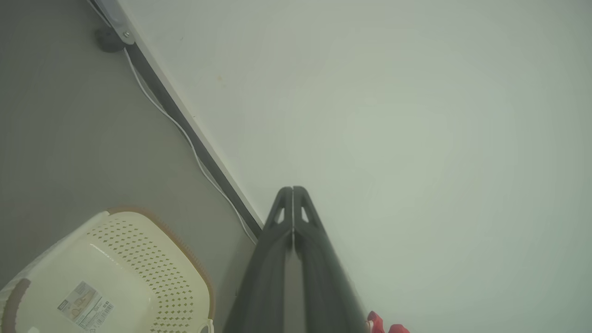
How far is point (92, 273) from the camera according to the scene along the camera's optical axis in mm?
398

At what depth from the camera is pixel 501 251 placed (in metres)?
0.811

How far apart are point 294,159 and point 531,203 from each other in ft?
2.521

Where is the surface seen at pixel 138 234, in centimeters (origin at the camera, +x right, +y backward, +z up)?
(-29.8, -41.2, -10.9)

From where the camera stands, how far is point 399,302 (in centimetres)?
110.2

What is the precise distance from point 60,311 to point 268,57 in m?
0.660

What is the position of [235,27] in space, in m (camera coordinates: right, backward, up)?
(-0.154, -0.550, 0.369)

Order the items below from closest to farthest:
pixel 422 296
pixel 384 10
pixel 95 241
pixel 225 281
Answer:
pixel 95 241 → pixel 384 10 → pixel 225 281 → pixel 422 296

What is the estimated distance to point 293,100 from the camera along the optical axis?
63.2 cm

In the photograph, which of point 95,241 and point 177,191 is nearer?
point 95,241

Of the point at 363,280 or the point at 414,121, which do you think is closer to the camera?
the point at 414,121

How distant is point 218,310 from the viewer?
64.5 centimetres

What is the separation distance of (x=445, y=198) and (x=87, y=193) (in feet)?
3.120

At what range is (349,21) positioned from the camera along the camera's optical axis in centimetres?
51.0

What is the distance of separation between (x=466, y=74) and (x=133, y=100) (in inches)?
33.58

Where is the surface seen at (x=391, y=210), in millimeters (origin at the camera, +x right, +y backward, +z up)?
(331, -790, -119)

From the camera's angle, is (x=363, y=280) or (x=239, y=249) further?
(x=363, y=280)

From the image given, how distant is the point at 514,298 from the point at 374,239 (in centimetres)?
72.9

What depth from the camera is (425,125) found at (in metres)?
0.612

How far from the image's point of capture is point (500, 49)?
0.489 metres

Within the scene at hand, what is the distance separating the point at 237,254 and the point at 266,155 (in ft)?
1.250

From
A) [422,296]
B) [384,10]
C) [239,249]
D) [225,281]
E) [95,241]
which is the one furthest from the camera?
[422,296]

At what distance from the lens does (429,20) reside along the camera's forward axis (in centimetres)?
48.4
